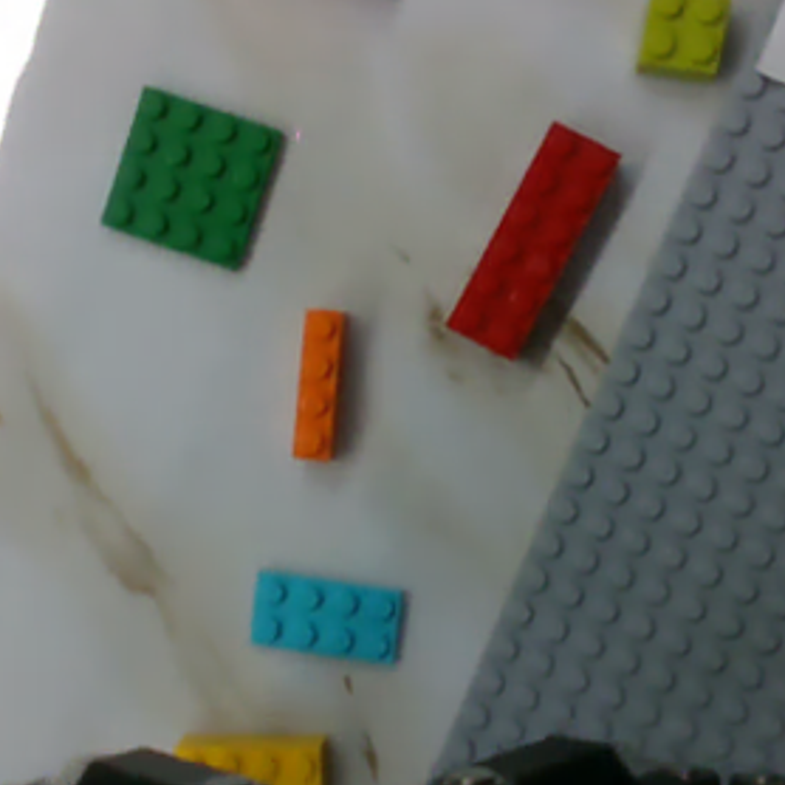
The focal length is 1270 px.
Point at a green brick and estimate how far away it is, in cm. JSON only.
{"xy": [199, 162], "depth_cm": 27.8}
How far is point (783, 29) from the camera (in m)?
0.26
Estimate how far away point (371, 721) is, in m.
0.28
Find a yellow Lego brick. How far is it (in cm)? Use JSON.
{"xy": [687, 15], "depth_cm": 26.1}
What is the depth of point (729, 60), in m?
0.27
